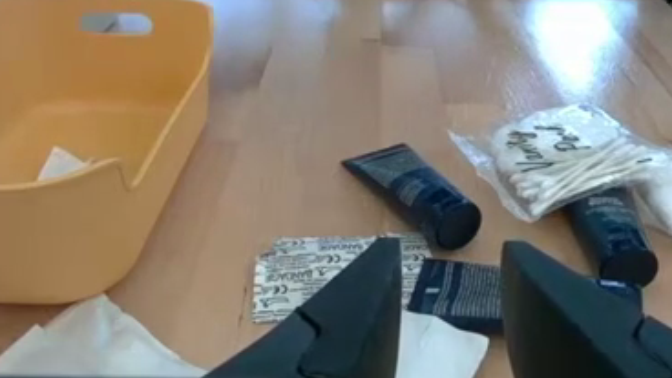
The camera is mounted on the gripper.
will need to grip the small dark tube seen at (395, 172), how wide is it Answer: 1.2 inches
